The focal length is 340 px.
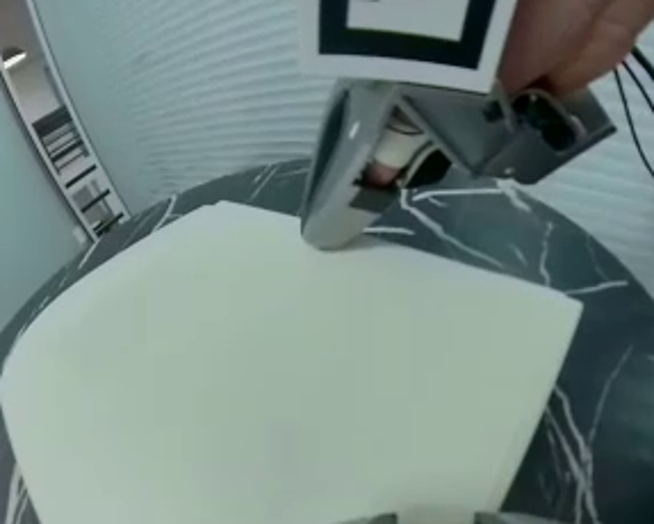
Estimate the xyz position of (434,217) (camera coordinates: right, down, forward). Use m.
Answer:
(0.103, -0.046, 0.333)

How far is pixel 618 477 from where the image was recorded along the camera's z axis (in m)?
0.12

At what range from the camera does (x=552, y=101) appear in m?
0.15

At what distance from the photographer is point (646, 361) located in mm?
163

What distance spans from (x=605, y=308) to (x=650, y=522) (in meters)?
0.16

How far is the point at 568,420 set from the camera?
0.15 m

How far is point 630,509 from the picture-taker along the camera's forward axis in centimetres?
10.3

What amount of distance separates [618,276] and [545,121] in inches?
6.78

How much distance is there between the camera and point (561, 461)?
0.14m

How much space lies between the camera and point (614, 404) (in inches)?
5.88

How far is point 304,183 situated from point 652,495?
18.26 inches

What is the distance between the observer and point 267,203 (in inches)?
17.40

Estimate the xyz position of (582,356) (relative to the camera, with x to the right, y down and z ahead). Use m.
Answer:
(0.168, 0.057, 0.181)

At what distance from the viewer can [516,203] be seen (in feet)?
1.07

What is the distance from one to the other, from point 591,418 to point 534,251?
0.16 m

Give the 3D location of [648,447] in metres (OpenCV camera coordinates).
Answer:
(0.183, 0.100, 0.122)
